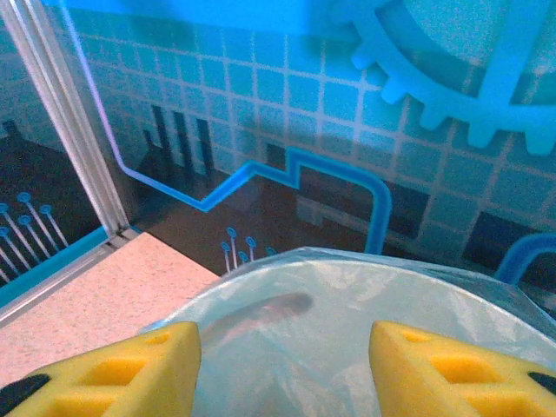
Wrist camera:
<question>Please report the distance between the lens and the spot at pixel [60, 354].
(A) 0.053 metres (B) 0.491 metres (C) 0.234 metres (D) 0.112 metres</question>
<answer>B</answer>
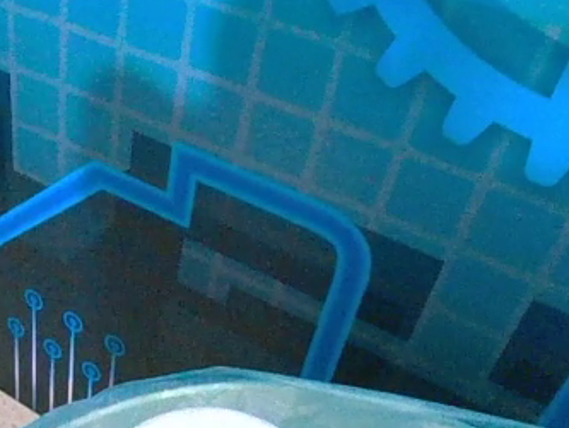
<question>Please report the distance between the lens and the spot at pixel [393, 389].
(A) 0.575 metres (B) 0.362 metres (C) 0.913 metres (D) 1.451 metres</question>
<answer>B</answer>
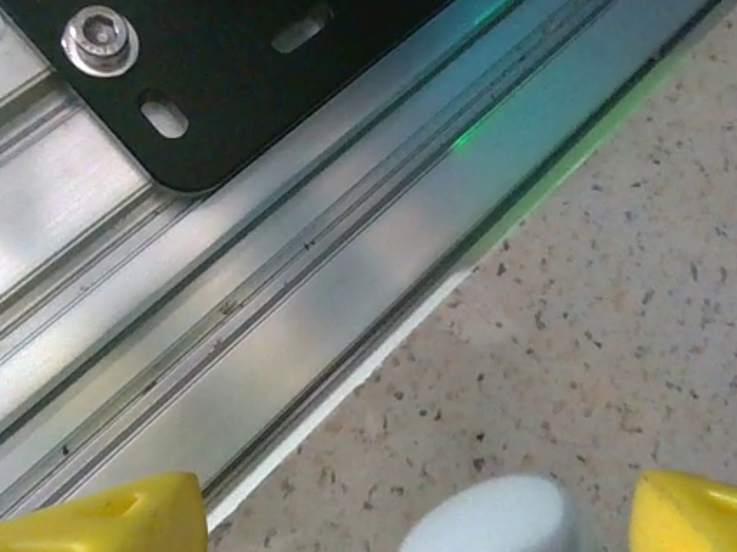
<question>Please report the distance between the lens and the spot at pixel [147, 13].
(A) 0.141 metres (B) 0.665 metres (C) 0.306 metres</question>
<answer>A</answer>
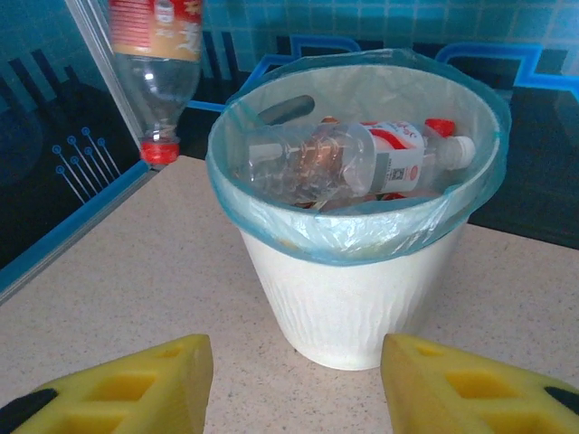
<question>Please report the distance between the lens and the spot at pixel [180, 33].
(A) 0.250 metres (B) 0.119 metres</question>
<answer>A</answer>
